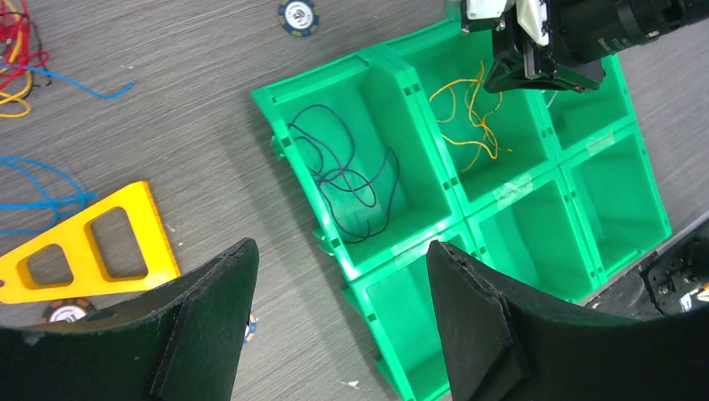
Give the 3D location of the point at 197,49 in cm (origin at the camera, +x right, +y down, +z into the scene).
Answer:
(-14.4, -13.9, 33.0)

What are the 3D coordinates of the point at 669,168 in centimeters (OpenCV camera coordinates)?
(46.0, -4.8, 52.2)

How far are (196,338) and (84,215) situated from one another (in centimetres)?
27.6

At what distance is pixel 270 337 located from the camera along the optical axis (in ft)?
1.171

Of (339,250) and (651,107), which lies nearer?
(339,250)

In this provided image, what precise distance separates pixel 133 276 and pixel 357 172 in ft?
0.746

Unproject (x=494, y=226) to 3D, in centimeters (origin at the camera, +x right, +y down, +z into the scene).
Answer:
(16.6, 3.0, 42.8)

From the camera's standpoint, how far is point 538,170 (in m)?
0.349

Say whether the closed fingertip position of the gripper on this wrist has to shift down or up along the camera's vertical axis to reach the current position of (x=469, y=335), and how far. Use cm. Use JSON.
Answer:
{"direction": "down", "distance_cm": 1.9}

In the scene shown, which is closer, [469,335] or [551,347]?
[551,347]

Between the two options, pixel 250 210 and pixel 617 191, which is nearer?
pixel 250 210

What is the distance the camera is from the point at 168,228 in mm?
327

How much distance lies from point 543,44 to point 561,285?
30.1 centimetres

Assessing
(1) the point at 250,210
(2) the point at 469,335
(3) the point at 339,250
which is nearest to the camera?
(2) the point at 469,335

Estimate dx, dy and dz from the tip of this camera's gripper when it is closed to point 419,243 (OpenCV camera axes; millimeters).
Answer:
(59, 18, 163)

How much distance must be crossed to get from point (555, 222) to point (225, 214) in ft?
1.106

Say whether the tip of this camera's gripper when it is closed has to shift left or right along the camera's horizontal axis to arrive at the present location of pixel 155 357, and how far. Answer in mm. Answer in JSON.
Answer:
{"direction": "left", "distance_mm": 35}

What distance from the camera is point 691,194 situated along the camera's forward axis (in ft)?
1.763

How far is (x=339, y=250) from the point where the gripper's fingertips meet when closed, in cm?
14.3

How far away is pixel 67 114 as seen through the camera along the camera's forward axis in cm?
30.1

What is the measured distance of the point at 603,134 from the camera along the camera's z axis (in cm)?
37.4

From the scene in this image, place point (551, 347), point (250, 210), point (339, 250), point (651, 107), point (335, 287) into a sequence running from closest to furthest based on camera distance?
1. point (551, 347)
2. point (339, 250)
3. point (250, 210)
4. point (335, 287)
5. point (651, 107)

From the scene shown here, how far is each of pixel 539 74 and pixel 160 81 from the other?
0.309m

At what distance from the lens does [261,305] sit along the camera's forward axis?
353 mm

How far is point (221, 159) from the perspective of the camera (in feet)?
1.112

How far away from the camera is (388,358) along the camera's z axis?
12.22 inches

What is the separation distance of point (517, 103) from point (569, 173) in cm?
8.9
